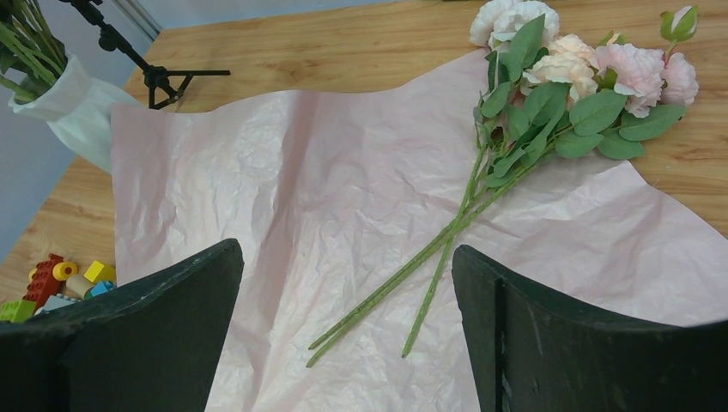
Taking x as the pixel column, increasing rightward, which object would argmin over x return: the flower at (678, 73) or the vase?
A: the vase
B: the flower
Answer: A
From the camera's view, does the flower at (678, 73) add to the count of things on the gripper's right side?
A: no
B: yes
Answer: B
Suppose a hand presses on the camera-view right side of the vase and shoves it sideways; will the vase go toward the gripper or away from the gripper?
A: away from the gripper
B: toward the gripper
Answer: A
